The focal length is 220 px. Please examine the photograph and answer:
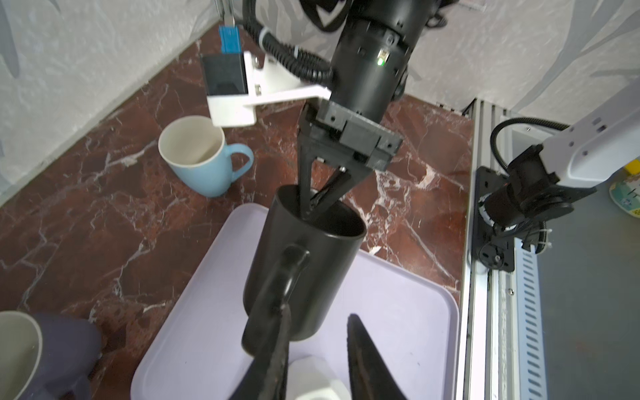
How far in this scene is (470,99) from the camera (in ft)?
1.95

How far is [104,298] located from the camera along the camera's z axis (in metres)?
0.30

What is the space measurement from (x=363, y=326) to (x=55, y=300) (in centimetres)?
43.1

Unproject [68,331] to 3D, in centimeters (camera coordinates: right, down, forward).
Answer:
(-26.9, 13.3, 24.1)

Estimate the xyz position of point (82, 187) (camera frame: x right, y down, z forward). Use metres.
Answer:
(-0.386, -0.017, 0.365)

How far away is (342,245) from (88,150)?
19.61 inches

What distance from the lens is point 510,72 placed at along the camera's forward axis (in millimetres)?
521

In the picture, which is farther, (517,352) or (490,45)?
(490,45)

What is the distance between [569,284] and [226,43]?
606 mm

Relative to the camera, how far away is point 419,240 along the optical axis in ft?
1.30

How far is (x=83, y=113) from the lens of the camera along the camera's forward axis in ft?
1.41

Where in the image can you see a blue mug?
[201,162]

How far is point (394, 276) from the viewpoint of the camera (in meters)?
0.36

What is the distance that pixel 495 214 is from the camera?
0.40 metres

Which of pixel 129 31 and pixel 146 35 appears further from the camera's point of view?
pixel 146 35

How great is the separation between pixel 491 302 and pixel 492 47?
50.2 cm

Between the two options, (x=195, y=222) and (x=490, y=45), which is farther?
(x=490, y=45)

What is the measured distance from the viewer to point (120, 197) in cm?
36.6
